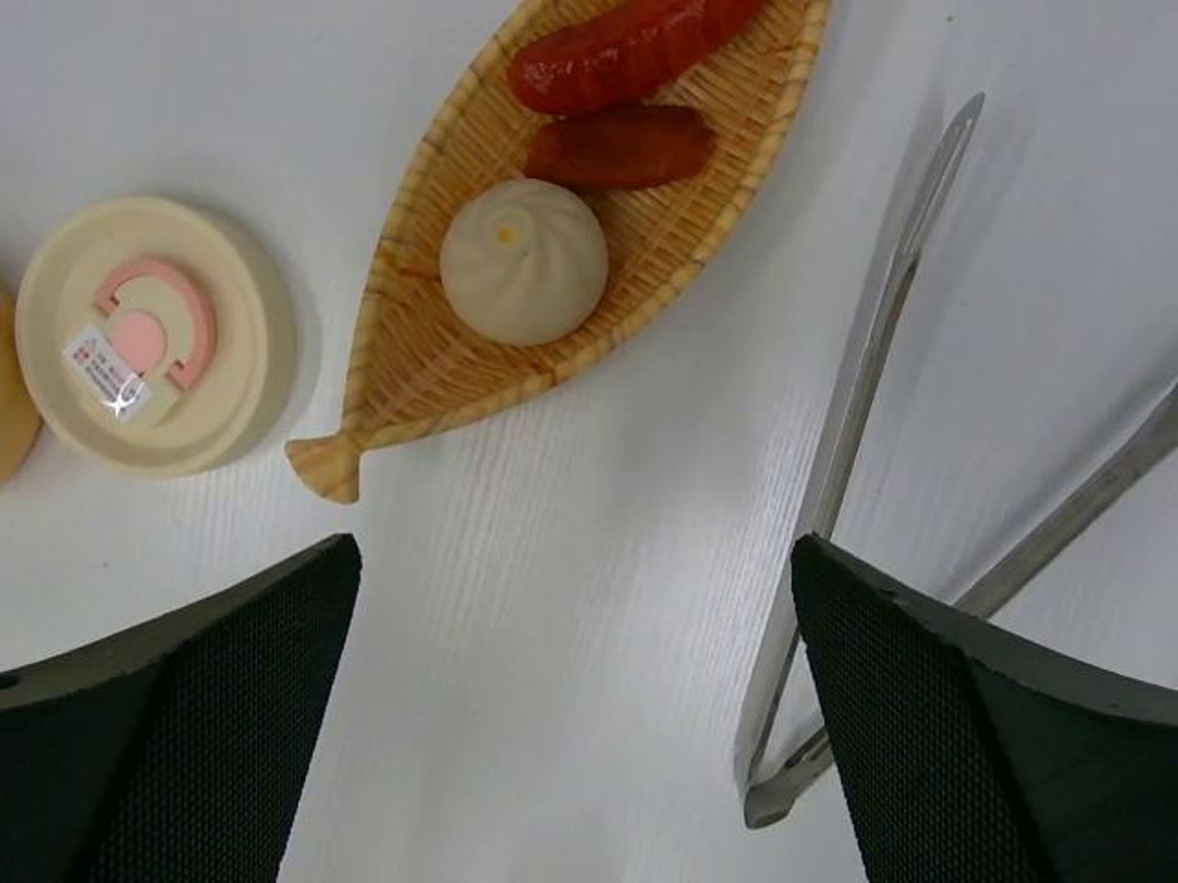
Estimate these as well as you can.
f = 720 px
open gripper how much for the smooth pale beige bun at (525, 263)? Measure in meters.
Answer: 0.058 meters
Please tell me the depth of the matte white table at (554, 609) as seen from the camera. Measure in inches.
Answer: 11.7 inches
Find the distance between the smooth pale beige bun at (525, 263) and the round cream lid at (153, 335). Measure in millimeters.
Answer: 165 millimeters
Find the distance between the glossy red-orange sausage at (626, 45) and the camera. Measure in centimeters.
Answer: 23.9 centimeters
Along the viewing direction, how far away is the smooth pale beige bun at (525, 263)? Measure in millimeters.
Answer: 235 millimeters
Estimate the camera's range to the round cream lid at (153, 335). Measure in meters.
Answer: 0.289 meters
